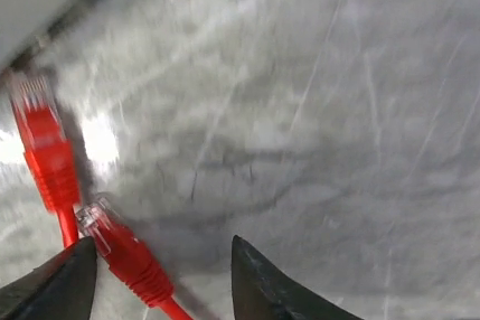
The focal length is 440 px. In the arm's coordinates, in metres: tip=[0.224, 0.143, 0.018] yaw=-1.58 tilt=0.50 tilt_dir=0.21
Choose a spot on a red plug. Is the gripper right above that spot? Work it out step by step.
Red plug: at (48, 147)
Where the gripper would land: (165, 236)
Error right in the picture: about -0.035 m
Error up in the picture: about 0.035 m
Picture right, in the arm's axes = (cos(yaw), sin(yaw)) = (cos(-1.58), sin(-1.58)) = (-0.009, -1.000)
Picture up, in the arm's axes = (-sin(yaw), cos(yaw)) = (1.000, -0.009)
Move = error right * picture right + error up * picture up = -0.035 * (-0.009, -1.000) + 0.035 * (1.000, -0.009) = (0.035, 0.035) m
New position = tip + move = (0.224, 0.143) + (0.035, 0.035) = (0.259, 0.178) m
Distance to move = sqrt(0.035^2 + 0.035^2) = 0.049 m
Lined up (within 0.02 m)? 0.049 >= 0.02, so no
